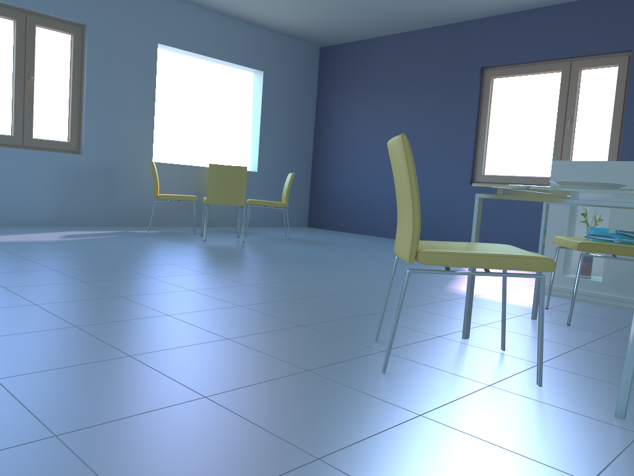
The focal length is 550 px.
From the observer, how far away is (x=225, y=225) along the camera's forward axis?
6.80m

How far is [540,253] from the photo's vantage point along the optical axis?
251 cm

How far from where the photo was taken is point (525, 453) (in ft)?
3.81

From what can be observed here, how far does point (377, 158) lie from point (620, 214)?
13.5 ft

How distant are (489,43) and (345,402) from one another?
543 centimetres

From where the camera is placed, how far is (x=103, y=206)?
18.6 feet

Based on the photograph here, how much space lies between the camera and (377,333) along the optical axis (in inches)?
76.8

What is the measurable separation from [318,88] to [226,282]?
526cm

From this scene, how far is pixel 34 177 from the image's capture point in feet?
17.0

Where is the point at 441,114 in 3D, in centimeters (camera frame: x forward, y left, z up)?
(628, -143, 141)

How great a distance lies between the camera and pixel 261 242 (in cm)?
525

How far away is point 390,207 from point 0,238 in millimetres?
4266

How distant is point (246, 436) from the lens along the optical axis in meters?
1.15

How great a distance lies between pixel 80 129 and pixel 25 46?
34.3 inches

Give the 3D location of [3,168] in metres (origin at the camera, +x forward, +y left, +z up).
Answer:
(4.97, 2.84, 0.63)

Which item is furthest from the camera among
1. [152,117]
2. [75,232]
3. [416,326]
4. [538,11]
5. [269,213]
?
[269,213]

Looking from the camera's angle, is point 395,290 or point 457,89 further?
point 457,89

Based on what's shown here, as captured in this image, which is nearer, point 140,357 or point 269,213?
point 140,357

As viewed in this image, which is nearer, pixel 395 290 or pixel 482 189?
pixel 395 290

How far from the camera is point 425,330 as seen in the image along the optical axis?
2.18 m

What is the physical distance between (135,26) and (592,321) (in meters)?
5.15

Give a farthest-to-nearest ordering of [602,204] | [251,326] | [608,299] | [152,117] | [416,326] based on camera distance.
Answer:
[152,117] > [608,299] > [416,326] > [251,326] > [602,204]

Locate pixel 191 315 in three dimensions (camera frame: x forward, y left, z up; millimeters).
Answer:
(2162, 494, -303)
